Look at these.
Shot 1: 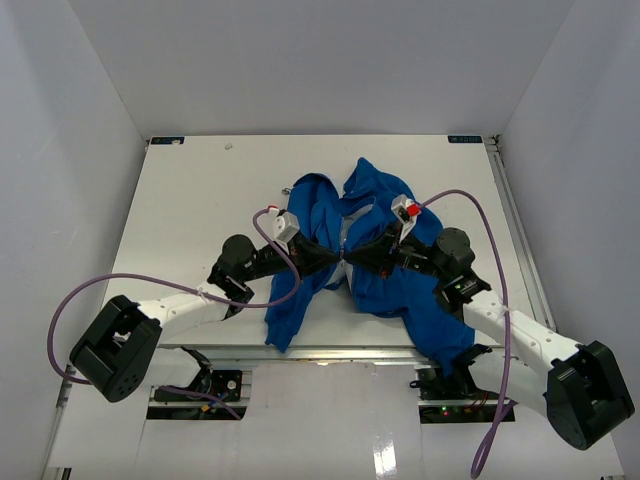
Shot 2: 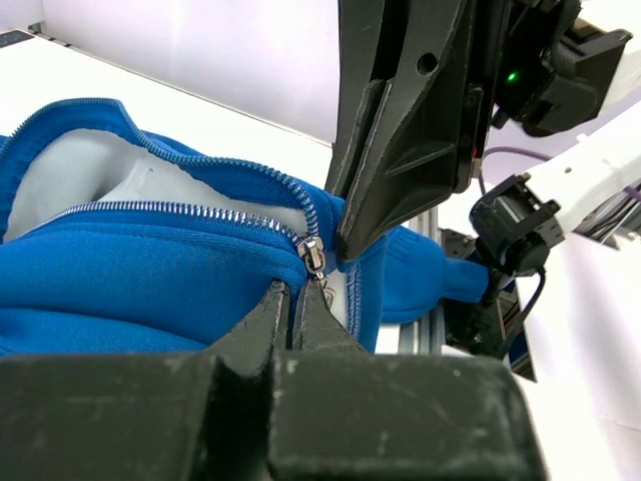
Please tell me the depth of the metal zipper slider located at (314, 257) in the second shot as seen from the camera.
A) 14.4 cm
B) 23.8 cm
A
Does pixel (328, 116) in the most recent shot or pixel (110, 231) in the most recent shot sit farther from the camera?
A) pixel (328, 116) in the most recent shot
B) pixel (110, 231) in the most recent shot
A
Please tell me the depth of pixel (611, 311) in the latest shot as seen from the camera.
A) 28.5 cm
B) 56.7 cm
B
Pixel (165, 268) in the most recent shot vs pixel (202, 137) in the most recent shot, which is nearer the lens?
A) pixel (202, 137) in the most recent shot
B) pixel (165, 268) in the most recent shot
B
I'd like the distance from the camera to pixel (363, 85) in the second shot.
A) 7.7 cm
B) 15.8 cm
B
